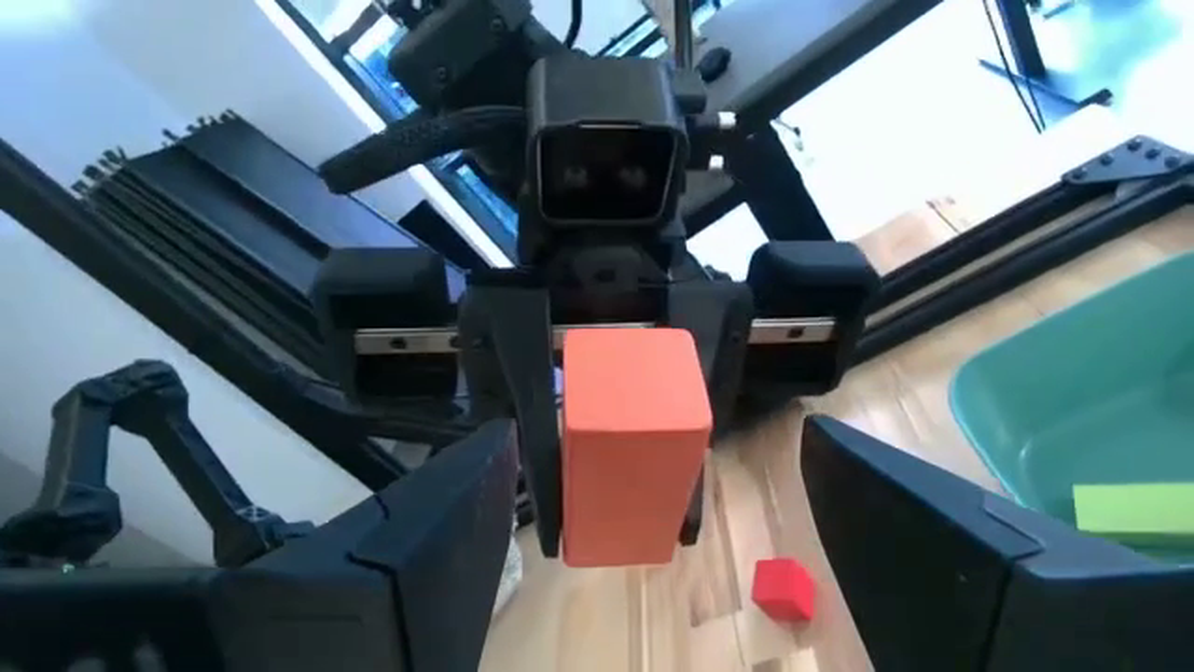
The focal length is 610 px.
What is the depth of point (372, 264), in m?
0.200
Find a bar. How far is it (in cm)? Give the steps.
Pixel: (631, 439)
Edge pixels: (562, 448), (708, 448)
Size in the image = 708 - 562 = 146 px
Physical size ≈ 3.2 cm
Distance from the camera = focal length · physical size / size in the image = 610 · 3.2 / 146 = 13.4 cm
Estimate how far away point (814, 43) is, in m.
0.772
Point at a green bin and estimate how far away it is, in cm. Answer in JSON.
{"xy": [1045, 404], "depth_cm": 37.9}
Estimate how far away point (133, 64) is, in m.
2.557
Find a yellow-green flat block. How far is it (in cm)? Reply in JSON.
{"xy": [1135, 504], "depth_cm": 31.5}
